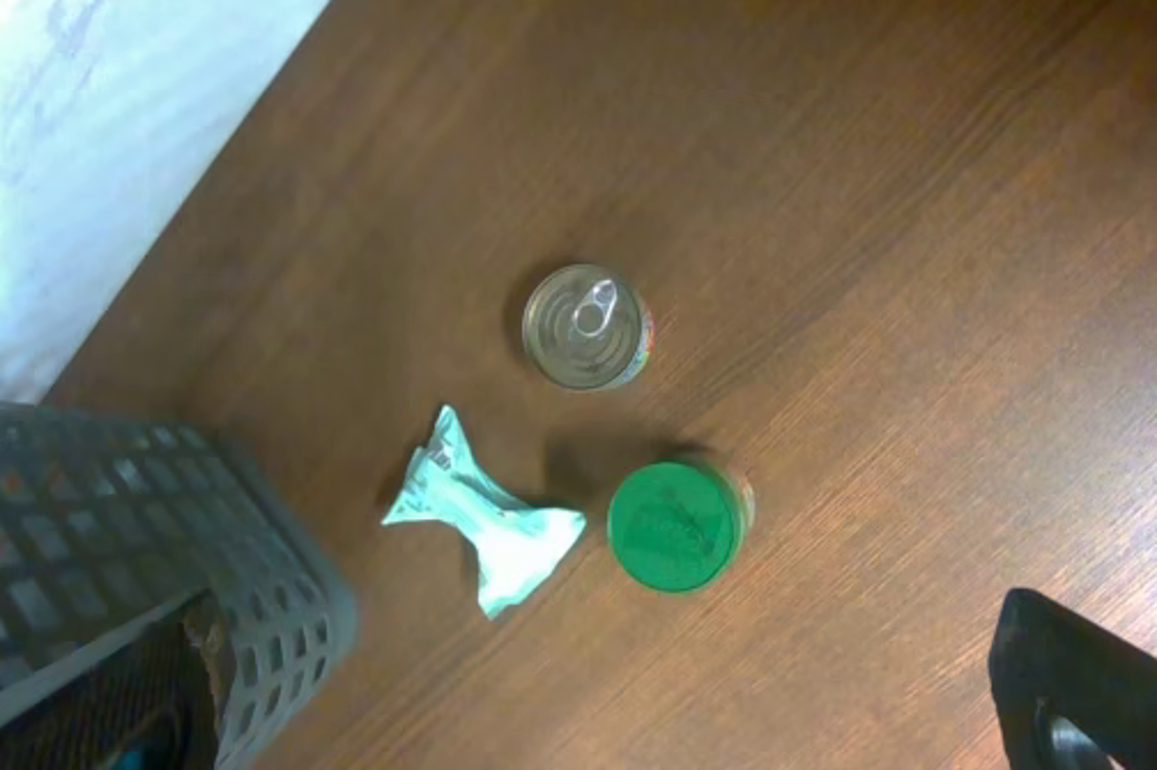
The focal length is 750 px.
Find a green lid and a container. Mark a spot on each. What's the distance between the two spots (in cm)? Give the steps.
Green lid: pixel (677, 520), depth ≈ 37.3 cm
Container: pixel (585, 320), depth ≈ 44.7 cm
Offset in the image plane ≈ 11.4 cm
Depth offset = 44.7 − 37.3 = 7.4 cm
Total distance = √(offset in the image plane² + depth offset²) = √(11.4² + 7.4²) = 13.6 cm
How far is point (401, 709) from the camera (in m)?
0.509
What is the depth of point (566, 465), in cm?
48.0
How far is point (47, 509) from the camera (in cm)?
37.8
